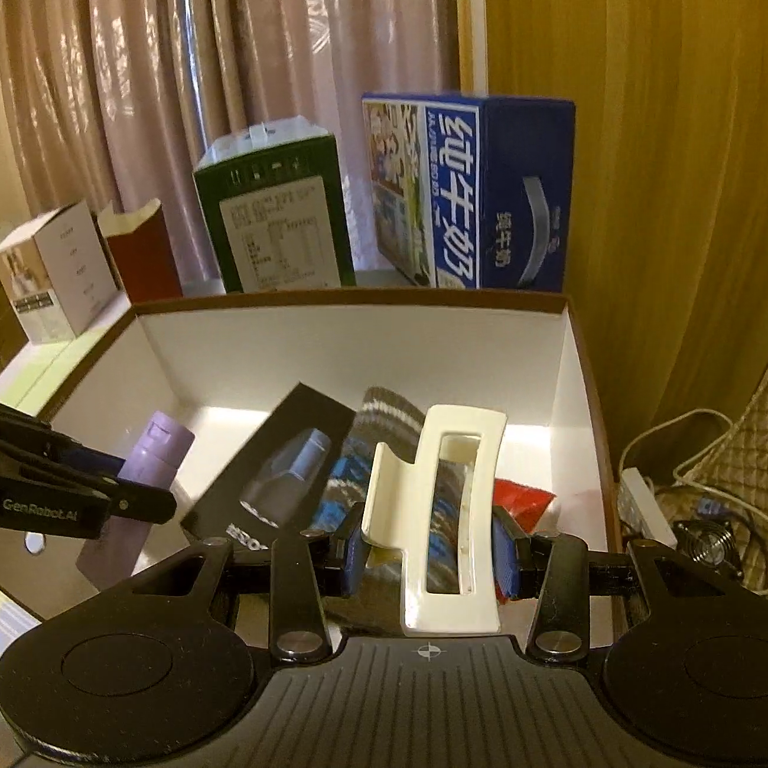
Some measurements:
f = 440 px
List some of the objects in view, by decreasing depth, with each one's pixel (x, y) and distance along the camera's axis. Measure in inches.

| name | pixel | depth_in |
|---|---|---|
| white power strip | [637, 505] | 21.6 |
| green cardboard box | [270, 194] | 13.0 |
| blue milk carton box | [468, 192] | 12.5 |
| striped knitted sock | [384, 415] | 10.3 |
| red plastic packet | [526, 505] | 9.8 |
| black box | [276, 482] | 9.6 |

